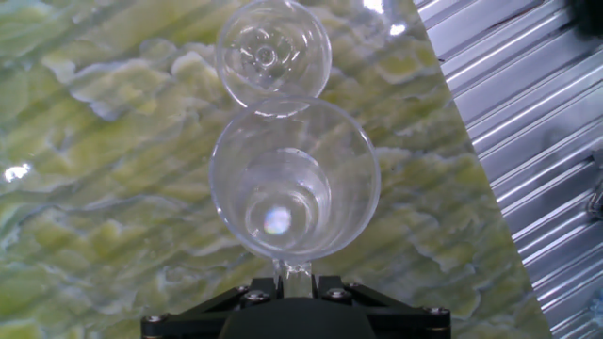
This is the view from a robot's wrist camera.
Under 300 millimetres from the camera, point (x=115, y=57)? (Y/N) N
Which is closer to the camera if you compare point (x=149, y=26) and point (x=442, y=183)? point (x=149, y=26)
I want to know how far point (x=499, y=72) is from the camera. 468 millimetres
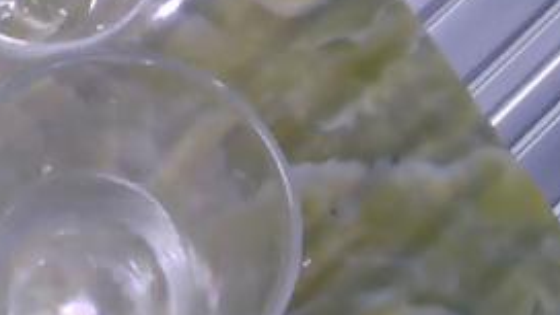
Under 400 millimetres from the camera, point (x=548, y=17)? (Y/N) N
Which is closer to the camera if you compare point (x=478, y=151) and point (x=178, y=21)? point (x=178, y=21)
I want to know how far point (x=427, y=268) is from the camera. 468 millimetres
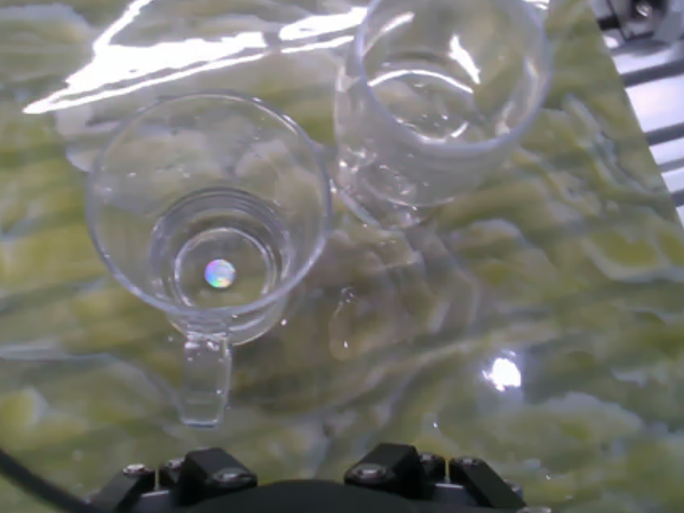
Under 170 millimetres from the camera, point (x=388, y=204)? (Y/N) N
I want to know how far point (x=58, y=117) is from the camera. 404 millimetres
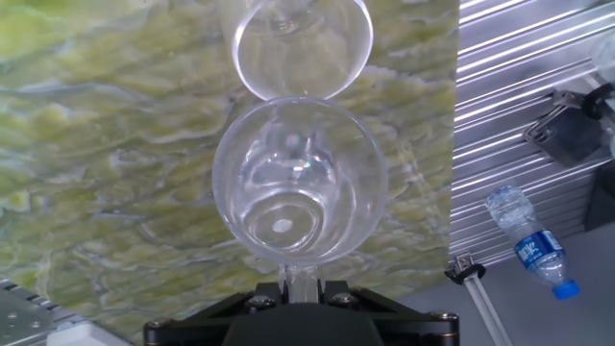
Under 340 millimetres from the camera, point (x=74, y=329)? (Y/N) N
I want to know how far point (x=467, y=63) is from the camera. 473 millimetres
